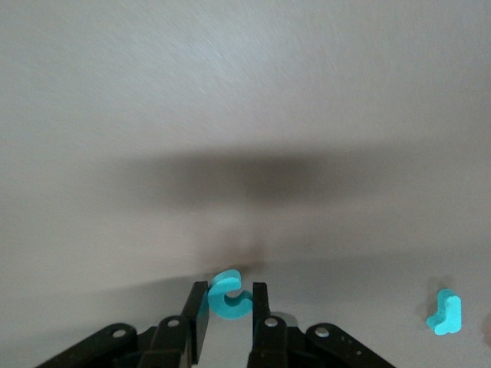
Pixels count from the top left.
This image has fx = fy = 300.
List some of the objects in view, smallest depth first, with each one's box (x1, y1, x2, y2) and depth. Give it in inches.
1. cyan plastic piece: [208, 269, 252, 320], 6.2 in
2. cyan plastic piece: [427, 288, 462, 336], 6.8 in

